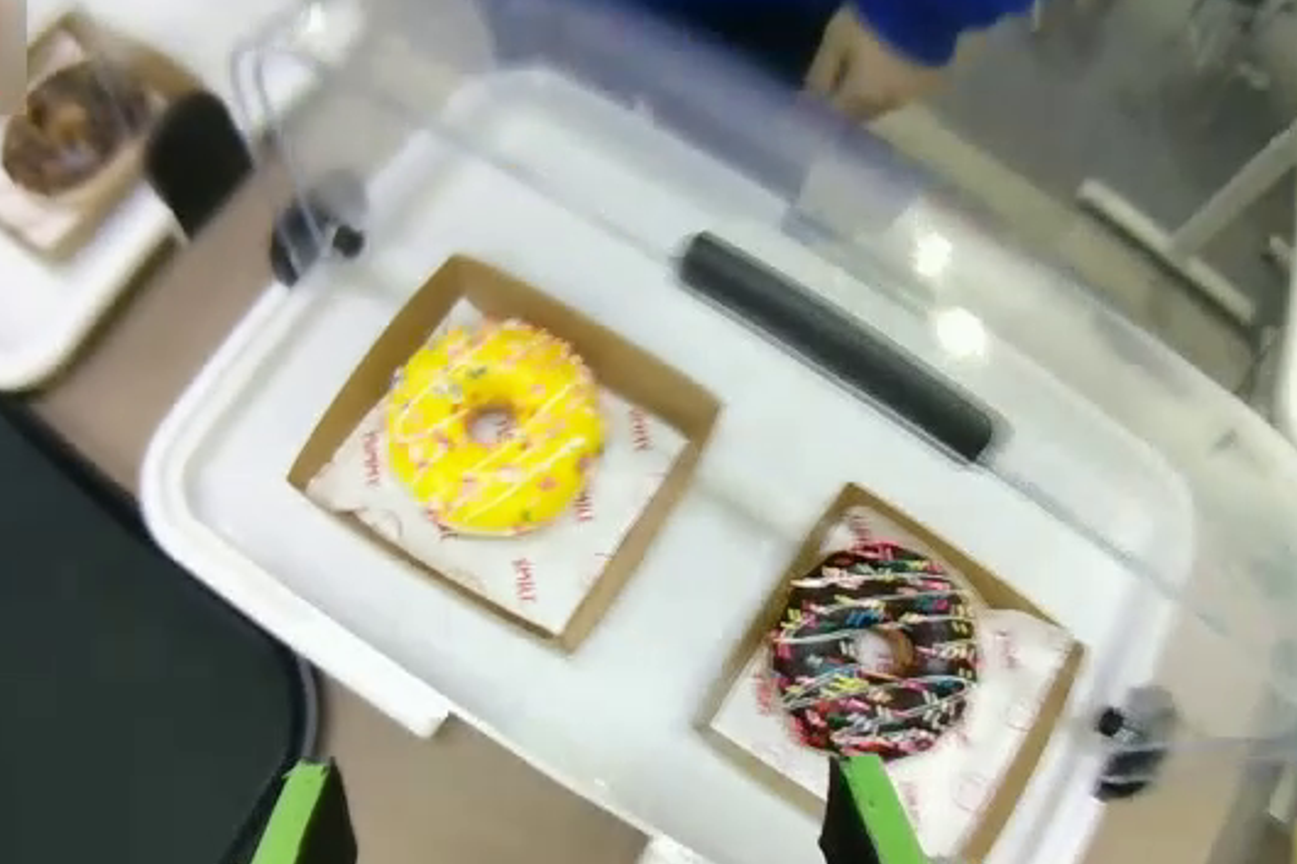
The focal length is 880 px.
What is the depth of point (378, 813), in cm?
34.9
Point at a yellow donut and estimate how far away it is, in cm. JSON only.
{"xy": [510, 370], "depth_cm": 35.8}
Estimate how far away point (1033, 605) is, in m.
0.368
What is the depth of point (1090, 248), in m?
1.483
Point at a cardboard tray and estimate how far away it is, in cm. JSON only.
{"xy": [647, 383], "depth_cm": 38.2}
